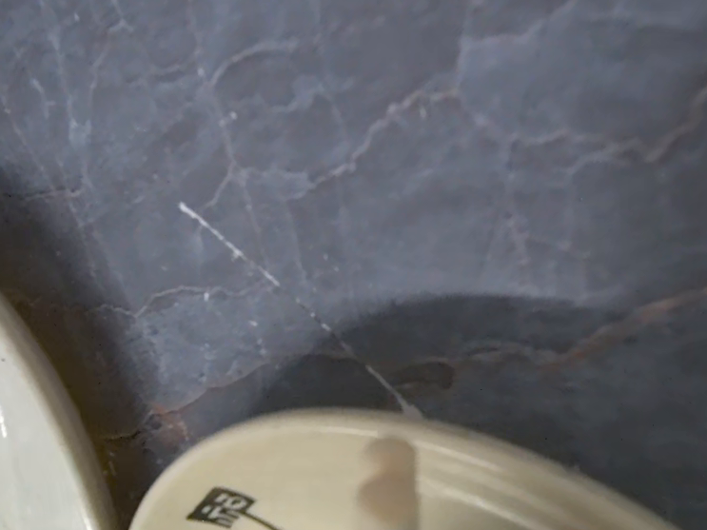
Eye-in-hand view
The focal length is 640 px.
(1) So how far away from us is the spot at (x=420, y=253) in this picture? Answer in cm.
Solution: The spot at (x=420, y=253) sits about 9.3 cm away.
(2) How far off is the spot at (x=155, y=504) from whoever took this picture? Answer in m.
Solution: Roughly 0.112 m from the viewpoint.
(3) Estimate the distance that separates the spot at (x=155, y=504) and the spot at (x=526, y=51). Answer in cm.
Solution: roughly 9.1 cm
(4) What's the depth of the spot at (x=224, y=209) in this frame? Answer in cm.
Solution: 11.2 cm.
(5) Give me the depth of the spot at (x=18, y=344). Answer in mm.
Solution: Close to 126 mm.
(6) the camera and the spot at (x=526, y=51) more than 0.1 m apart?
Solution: No
